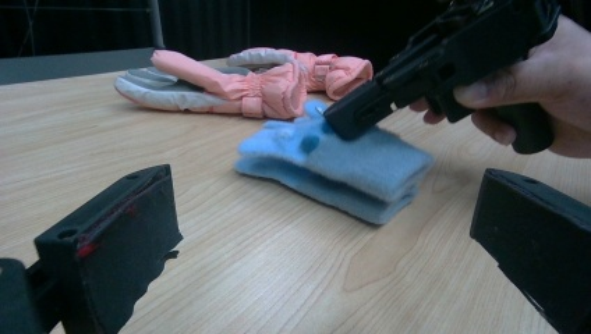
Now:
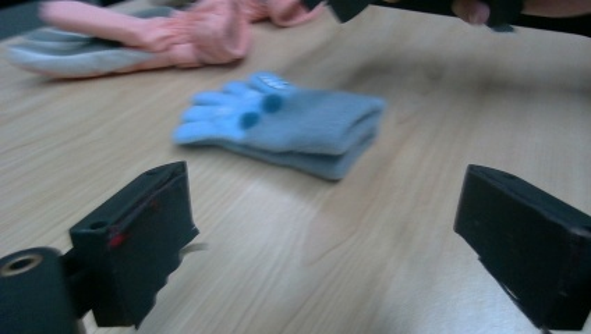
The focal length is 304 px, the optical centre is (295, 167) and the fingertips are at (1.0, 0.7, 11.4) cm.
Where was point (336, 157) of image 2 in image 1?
[382, 204]
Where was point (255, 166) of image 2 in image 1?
[304, 203]
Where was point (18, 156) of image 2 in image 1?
[103, 159]
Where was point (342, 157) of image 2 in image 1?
[386, 206]
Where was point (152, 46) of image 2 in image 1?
[228, 95]
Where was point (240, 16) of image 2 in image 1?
[301, 85]
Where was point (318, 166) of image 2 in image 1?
[363, 209]
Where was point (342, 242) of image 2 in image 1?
[379, 279]
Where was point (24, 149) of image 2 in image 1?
[108, 155]
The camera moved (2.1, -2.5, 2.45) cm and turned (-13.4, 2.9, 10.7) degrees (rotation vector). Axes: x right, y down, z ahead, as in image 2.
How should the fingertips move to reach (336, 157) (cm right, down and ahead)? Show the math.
Same point in image 1: (382, 204)
Lens distortion: small
Without the rotation = (382, 204) rotated by (13.4, -2.9, -10.7) degrees = (365, 118)
Parallax in y = 118 - 157 = -39 px
Pixels from centre = 118 - 167 = -49 px
Depth = (focal length × move down - pixels from centre × move ahead) / parallax = (304 × (-2.5) - (-49) × 2.45) / (-39) = (-760 - (-120.05)) / (-39) = -639.95 / (-39) = 16.4 cm
Right of the camera = (x - centre x) × depth / focal length = (336 - 295) × 16.4 / 304 = 2.2 cm
Down from the camera = (y - centre y) × depth / focal length = (157 - 167) × 16.4 / 304 = -0.5 cm
Offset = (right, down, depth) - fingertips = (2.2, -0.5, 16.4) - (1.0, 0.7, 11.4) = (1.2, -1.2, 5.0) cm
Between the fingers? no
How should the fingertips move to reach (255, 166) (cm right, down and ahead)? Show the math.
Same point in image 1: (304, 203)
Lens distortion: small
Without the rotation = (304, 203) rotated by (13.4, -2.9, -10.7) degrees = (289, 131)
Parallax in y = 131 - 166 = -35 px
Pixels from centre = 131 - 167 = -36 px
Depth = (focal length × move down - pixels from centre × move ahead) / parallax = (304 × (-2.5) - (-36) × 2.45) / (-35) = (-760 - (-88.2)) / (-35) = -671.8 / (-35) = 19.2 cm
Right of the camera = (x - centre x) × depth / focal length = (255 - 295) × 19.2 / 304 = -2.5 cm
Down from the camera = (y - centre y) × depth / focal length = (166 - 167) × 19.2 / 304 = -0.1 cm
Offset = (right, down, depth) - fingertips = (-2.5, -0.1, 19.2) - (1.0, 0.7, 11.4) = (-3.5, -0.8, 7.8) cm
Between the fingers? no
